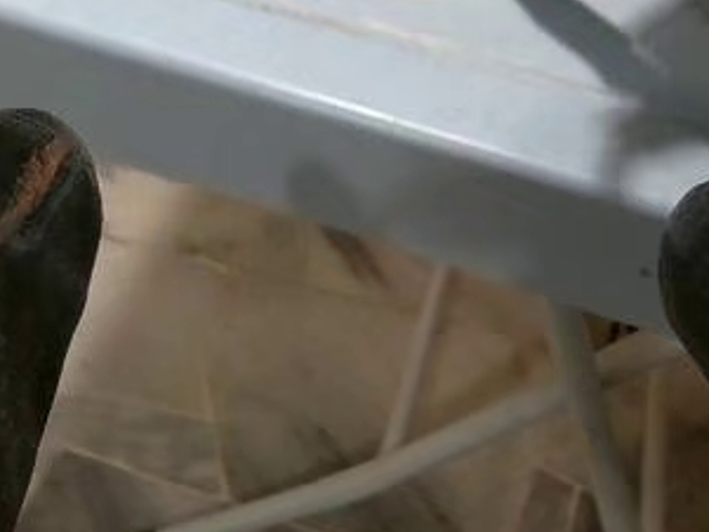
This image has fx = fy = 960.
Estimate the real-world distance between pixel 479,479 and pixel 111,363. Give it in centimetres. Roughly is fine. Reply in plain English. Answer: distance from pixel 479,479 to pixel 111,363 is roughly 38 cm
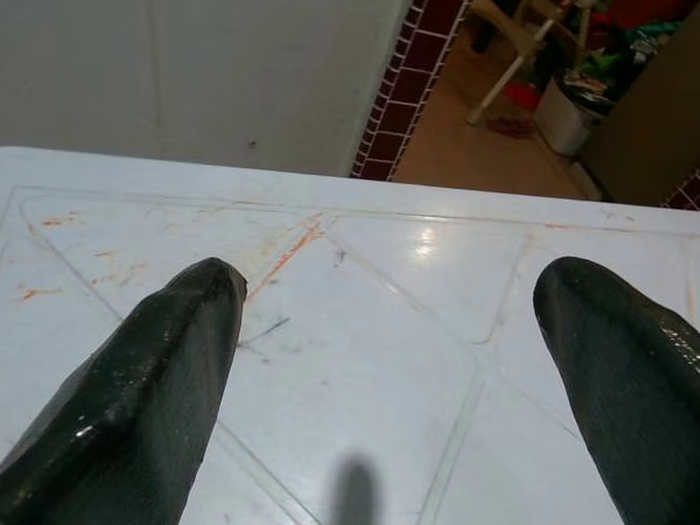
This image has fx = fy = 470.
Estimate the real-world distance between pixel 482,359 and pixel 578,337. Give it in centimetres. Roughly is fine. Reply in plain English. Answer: distance from pixel 482,359 to pixel 578,337 is roughly 15 cm
